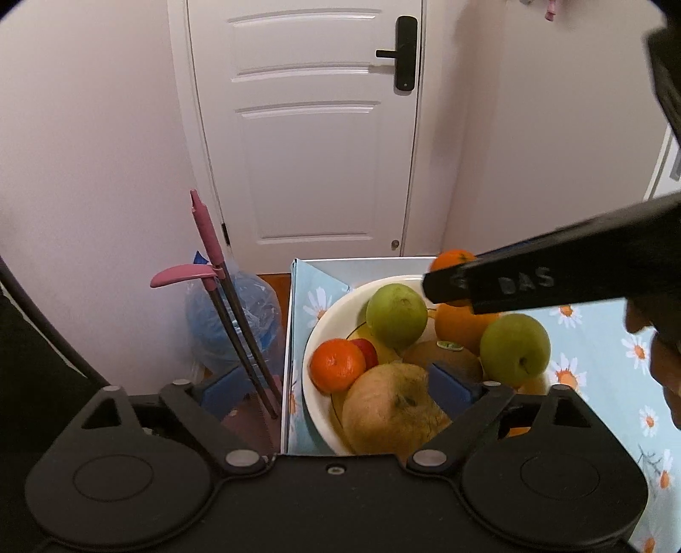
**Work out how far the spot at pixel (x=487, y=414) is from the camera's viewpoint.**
~76 millimetres

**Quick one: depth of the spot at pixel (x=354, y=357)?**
~219 millimetres

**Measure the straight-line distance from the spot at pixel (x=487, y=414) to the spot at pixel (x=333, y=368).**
~144 millimetres

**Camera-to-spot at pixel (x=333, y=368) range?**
~213 millimetres

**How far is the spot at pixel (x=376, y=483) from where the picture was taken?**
~54 millimetres

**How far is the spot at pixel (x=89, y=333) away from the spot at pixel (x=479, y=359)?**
~693 millimetres

